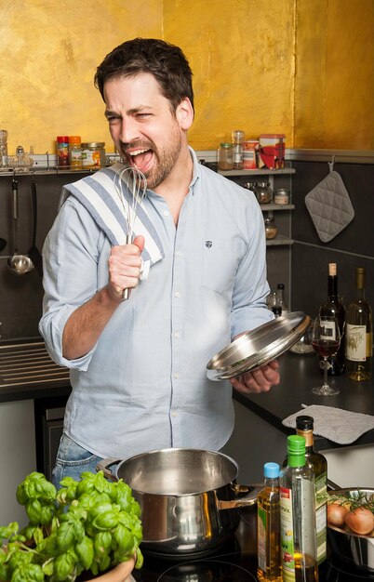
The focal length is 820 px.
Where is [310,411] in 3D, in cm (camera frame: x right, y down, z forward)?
(34, 33, 224)

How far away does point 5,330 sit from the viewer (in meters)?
3.07

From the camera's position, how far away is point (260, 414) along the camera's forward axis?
2336mm

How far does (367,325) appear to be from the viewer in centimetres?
260

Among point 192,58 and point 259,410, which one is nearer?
point 259,410

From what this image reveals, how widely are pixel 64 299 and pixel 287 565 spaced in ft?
2.47

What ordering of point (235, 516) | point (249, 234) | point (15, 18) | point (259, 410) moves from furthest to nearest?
1. point (15, 18)
2. point (259, 410)
3. point (249, 234)
4. point (235, 516)

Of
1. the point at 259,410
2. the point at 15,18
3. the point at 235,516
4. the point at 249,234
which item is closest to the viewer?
the point at 235,516

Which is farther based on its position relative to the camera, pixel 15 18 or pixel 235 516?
pixel 15 18

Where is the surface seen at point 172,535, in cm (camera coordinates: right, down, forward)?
(-2, 37, 123)

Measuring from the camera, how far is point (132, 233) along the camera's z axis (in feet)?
5.80

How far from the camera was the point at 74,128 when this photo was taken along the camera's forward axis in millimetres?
3088

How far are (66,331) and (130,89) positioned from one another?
20.4 inches

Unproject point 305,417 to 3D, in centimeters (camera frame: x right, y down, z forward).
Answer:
(17, 18, 119)

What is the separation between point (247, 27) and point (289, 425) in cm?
176

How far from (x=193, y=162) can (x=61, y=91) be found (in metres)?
1.30

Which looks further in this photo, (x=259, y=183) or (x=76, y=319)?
(x=259, y=183)

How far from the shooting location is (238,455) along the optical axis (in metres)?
2.62

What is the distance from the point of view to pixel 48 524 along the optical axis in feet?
3.47

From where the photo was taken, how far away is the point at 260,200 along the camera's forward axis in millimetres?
3270

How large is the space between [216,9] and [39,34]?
699mm

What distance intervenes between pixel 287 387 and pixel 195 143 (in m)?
1.21

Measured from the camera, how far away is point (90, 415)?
1.82 m
